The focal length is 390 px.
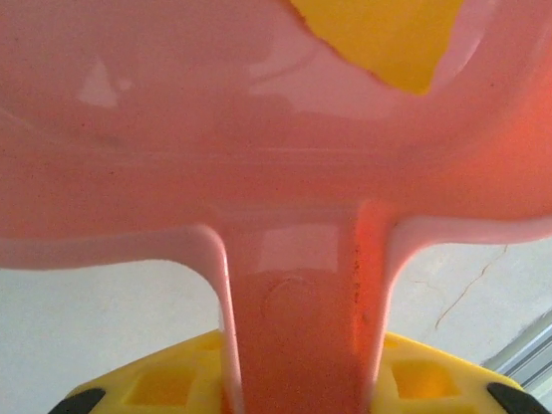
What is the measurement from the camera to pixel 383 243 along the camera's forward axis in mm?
61

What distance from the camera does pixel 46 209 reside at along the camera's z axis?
62 millimetres

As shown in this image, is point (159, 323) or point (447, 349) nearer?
point (159, 323)

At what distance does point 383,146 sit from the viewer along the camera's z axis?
0.295ft

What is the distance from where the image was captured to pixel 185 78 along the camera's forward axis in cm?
8.5

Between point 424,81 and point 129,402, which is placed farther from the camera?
point 424,81

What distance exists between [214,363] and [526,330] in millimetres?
208

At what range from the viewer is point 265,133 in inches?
3.51

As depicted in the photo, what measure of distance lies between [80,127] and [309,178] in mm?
50

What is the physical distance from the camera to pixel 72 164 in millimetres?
78

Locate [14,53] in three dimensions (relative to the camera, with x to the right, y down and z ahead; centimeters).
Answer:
(-5.3, -3.1, 7.9)

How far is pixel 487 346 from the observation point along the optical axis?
21.0cm

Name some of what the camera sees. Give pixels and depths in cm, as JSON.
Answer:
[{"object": "pink dustpan", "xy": [269, 109], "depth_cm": 8.9}, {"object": "yellow scrap", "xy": [389, 10], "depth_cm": 8.3}]

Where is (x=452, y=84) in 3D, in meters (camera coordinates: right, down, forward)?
(0.042, -0.029, 0.090)

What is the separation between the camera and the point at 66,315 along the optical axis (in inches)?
4.93

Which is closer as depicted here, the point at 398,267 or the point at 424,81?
the point at 398,267

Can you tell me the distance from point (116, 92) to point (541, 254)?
7.14 inches

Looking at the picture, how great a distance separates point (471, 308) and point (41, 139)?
7.23 inches
